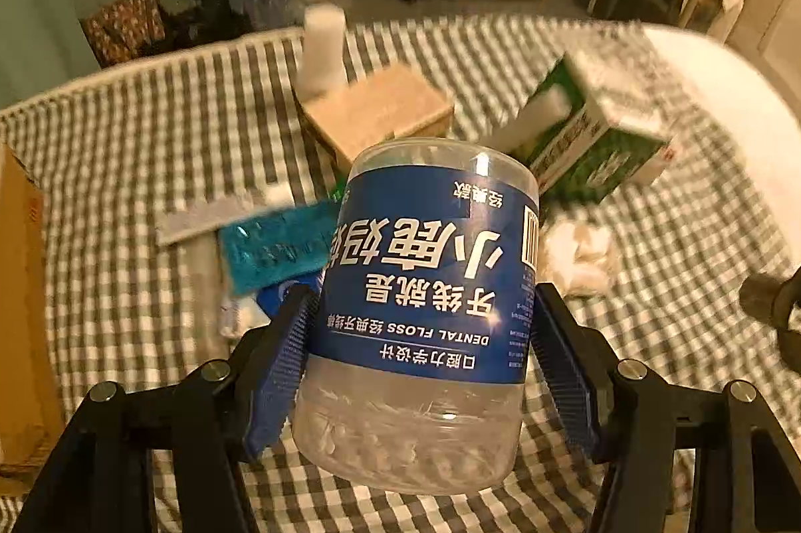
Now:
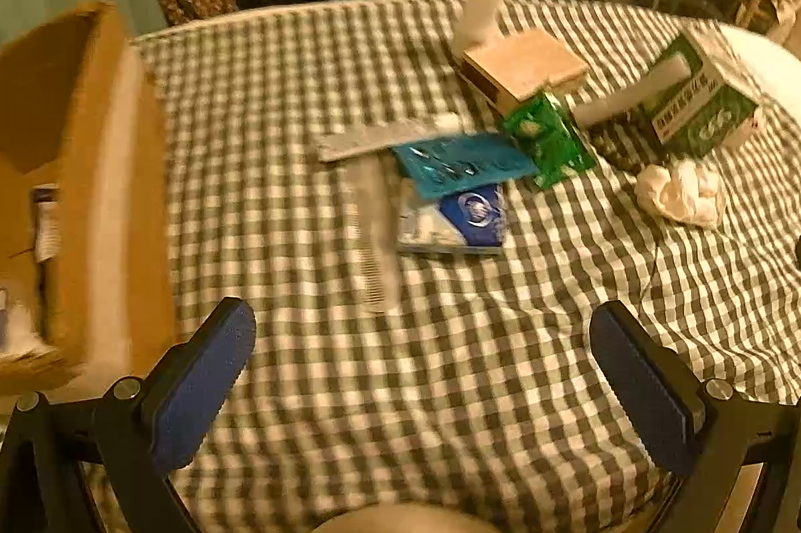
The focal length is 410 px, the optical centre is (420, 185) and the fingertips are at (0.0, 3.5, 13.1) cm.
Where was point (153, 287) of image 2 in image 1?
[23, 375]
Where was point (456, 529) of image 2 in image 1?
out of view
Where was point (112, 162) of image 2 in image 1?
out of view
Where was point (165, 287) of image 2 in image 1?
[42, 370]
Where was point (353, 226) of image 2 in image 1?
[188, 312]
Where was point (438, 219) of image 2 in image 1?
[255, 312]
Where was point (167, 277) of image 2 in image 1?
[46, 358]
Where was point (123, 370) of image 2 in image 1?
out of view
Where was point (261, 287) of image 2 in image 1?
[115, 373]
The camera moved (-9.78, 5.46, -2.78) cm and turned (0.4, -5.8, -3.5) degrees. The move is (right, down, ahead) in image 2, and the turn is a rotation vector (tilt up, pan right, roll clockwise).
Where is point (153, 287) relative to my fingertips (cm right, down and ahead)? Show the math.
Same point in image 1: (23, 375)
Lens distortion: too large to triangulate
Depth by eye ≈ 20.2 cm
Right of the camera ≈ -16.0 cm
Down from the camera ≈ 6.1 cm
Offset = (right, down, depth) - fingertips = (-16.0, 6.1, 20.2) - (0.0, 3.5, 13.1) = (-16.0, 2.6, 7.1) cm
Would closing now pinch that exact spot? no
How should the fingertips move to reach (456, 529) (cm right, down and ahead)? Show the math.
Same point in image 1: out of view, so can't triangulate
Depth by eye ≈ 14.8 cm
Right of the camera ≈ 1.7 cm
Down from the camera ≈ 16.9 cm
Offset = (right, down, depth) - fingertips = (1.7, 16.9, 14.8) - (0.0, 3.5, 13.1) = (1.7, 13.4, 1.7) cm
Would closing now pinch that exact spot? no
